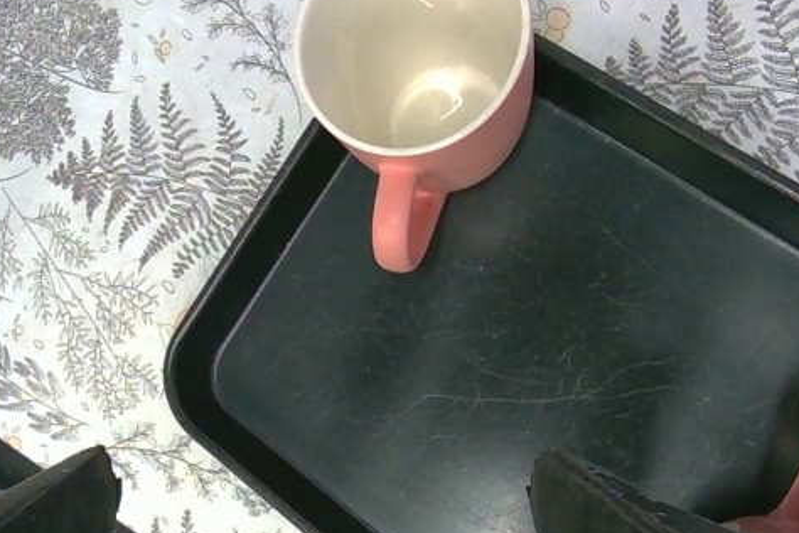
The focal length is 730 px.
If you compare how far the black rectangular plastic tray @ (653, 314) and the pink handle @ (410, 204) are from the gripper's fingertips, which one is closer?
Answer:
pink handle
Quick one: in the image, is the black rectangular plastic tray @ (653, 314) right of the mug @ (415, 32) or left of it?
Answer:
right
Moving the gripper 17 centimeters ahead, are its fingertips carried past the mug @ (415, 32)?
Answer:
No
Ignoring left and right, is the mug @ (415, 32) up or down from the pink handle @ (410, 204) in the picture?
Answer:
up
